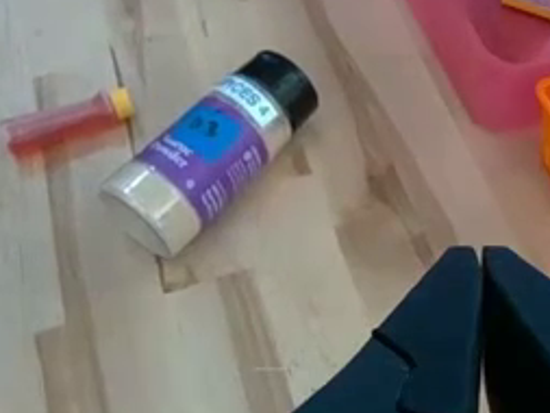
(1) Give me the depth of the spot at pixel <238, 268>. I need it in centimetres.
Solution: It's 36.1 cm away.
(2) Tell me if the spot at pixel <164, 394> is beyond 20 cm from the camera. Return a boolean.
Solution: True
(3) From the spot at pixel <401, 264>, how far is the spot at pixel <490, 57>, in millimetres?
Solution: About 114 mm, straight-line.
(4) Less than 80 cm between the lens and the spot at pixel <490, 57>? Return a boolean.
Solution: True
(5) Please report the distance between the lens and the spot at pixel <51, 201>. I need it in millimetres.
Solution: It's 389 mm away.
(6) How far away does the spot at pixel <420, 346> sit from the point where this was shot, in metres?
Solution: Looks like 0.071 m.
